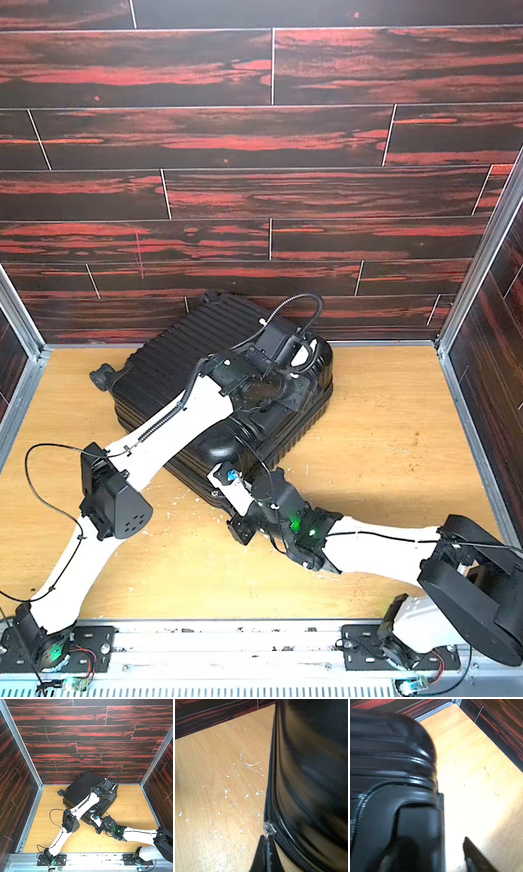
<question>how should u move the fingers to reach the suitcase at <363, 759> (side, height, depth)
Roughly is fine.</question>
<answer>6 cm to the left, 7 cm up, 3 cm forward</answer>
